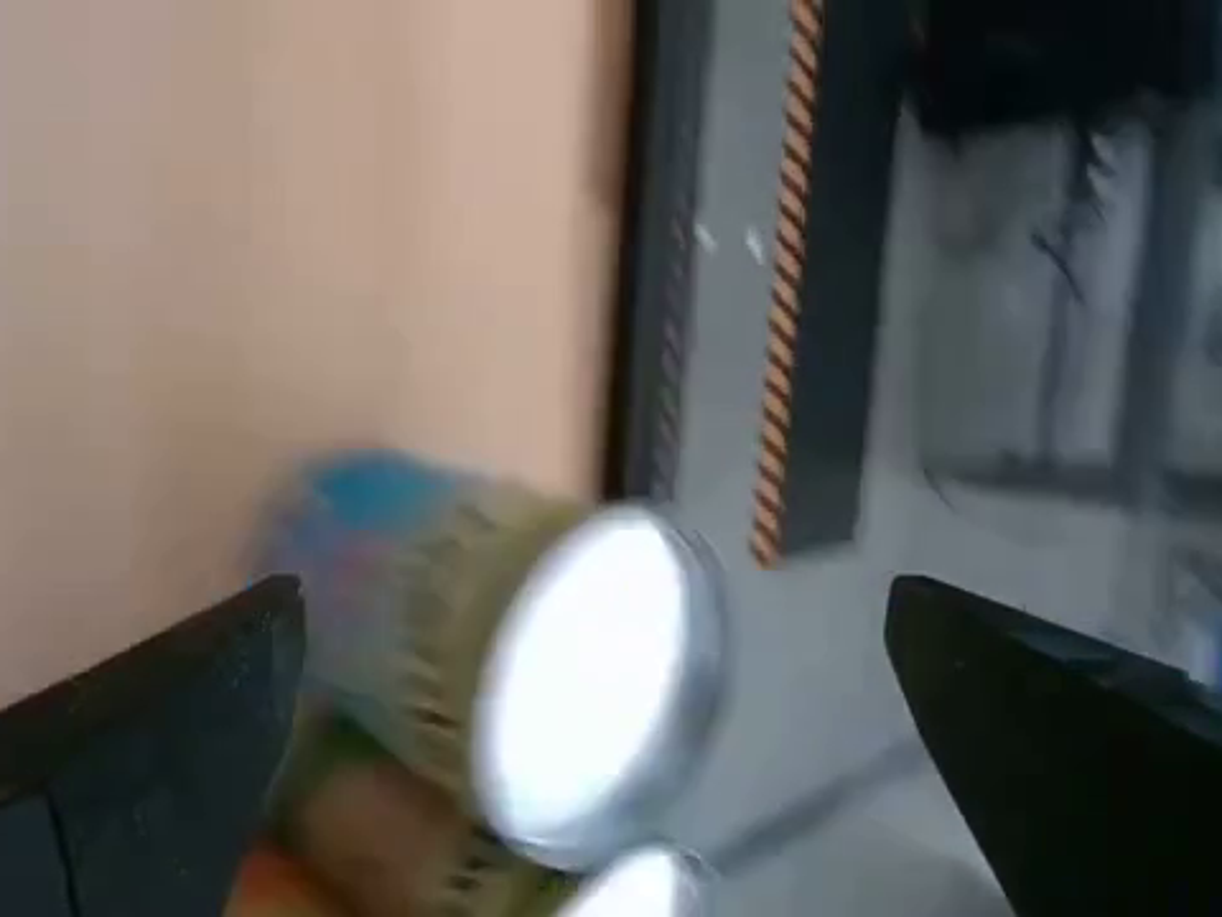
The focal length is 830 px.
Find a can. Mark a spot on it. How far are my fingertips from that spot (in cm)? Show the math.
Where the fingertips would meet: pixel (612, 605), depth ≈ 10.9 cm
Can: pixel (518, 615), depth ≈ 13.3 cm
Ahead = object depth − fingertip depth = 13.3 − 10.9 = 2.4 cm
Right of the fingertips ≈ -1.3 cm
Down from the fingertips ≈ 0.6 cm
Distance = √(ahead² + right² + down²) = √(2.4² + (-1.3)² + 0.6²) = 2.8 cm
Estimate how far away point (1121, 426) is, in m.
2.202
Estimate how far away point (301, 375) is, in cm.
20.4
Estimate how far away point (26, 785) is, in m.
0.057
